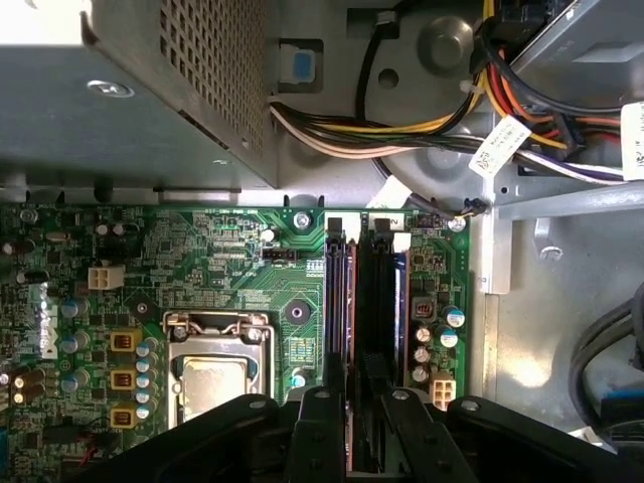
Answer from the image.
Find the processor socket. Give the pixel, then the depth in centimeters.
213,377, 18.6 centimetres
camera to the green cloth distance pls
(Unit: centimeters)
No green cloth in this image.
